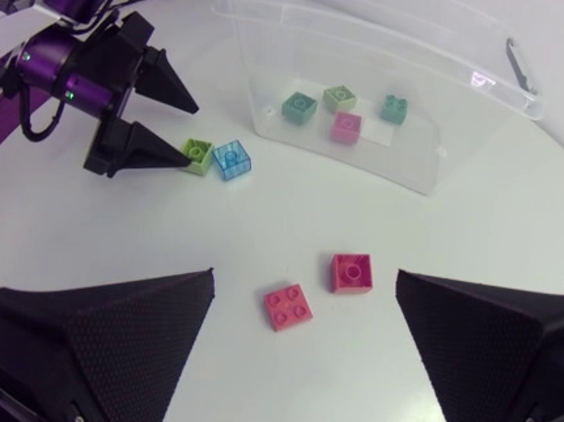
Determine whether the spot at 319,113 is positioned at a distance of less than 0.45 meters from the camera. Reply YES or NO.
YES.

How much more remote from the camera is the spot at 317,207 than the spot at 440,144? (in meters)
0.063

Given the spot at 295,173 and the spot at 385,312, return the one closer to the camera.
spot at 385,312

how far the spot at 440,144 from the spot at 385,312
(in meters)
0.163

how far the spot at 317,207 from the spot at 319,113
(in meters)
0.095

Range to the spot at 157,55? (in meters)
0.265

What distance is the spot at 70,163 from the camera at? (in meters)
0.325

